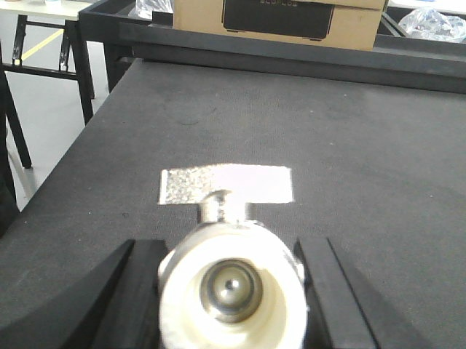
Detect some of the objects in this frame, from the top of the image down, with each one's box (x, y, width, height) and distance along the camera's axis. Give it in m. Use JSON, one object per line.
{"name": "cardboard box", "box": [174, 0, 213, 50], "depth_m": 0.805}
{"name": "clear plastic bag", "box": [400, 7, 66, 36], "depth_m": 1.568}

